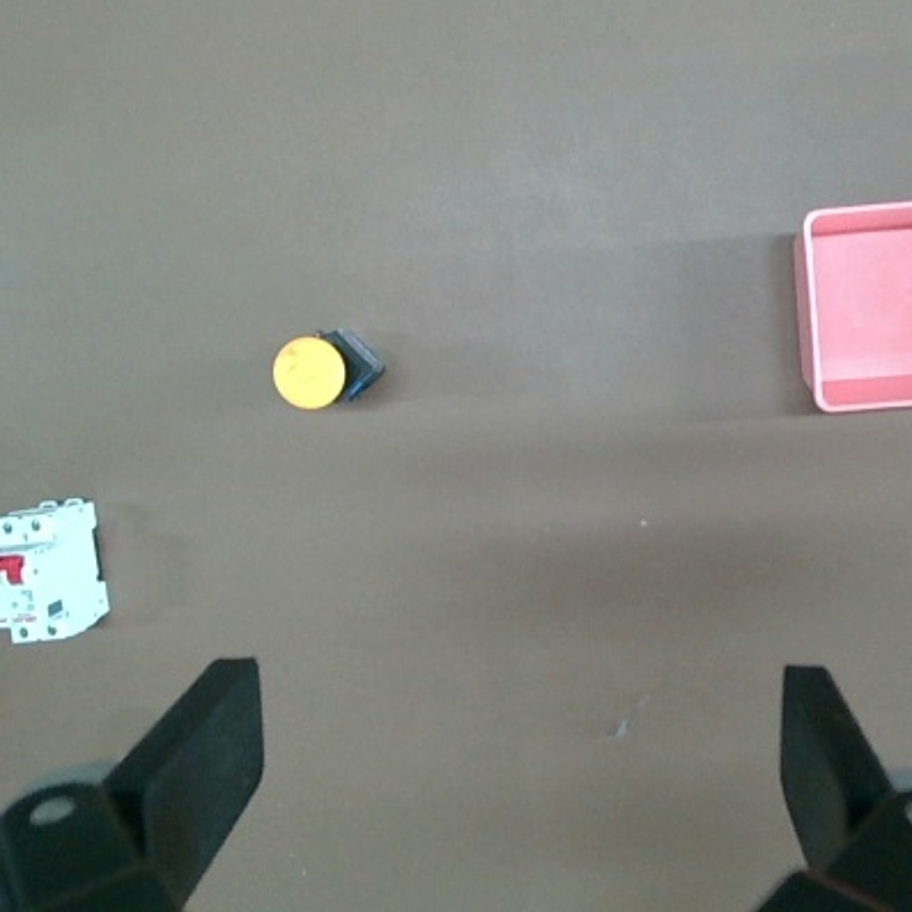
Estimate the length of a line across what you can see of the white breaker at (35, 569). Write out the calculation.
Physical size: about 7.8 cm
Edges: (27, 511), (46, 641)
Apparent size = sqrt((46 - 27)^2 + (641 - 511)^2) = 131 px
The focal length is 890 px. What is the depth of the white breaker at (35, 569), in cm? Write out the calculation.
Depth = focal length * physical size / apparent size = 890 * 7.8 / 131 = 53.0 cm
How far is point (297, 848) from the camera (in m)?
0.581
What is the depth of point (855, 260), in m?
0.542
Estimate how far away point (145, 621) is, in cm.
57.4
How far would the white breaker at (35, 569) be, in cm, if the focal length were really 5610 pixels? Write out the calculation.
Depth = focal length * physical size / apparent size = 5610 * 7.8 / 131 = 334.0 cm
